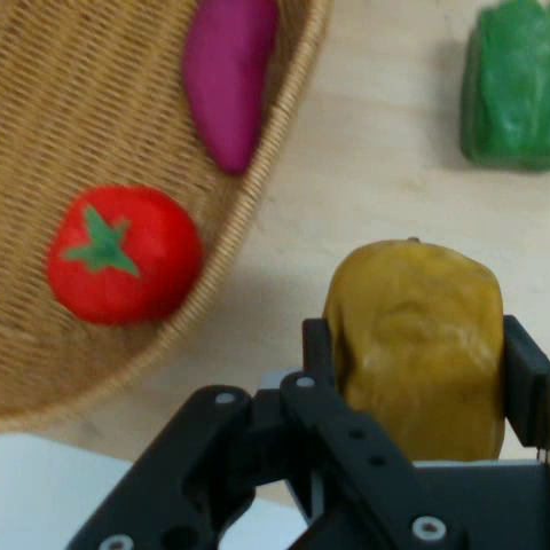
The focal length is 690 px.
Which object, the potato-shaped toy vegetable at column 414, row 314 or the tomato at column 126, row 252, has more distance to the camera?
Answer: the tomato
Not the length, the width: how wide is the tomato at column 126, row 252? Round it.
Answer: approx. 8 centimetres
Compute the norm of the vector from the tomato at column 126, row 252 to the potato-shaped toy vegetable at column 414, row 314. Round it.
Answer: approx. 20 centimetres
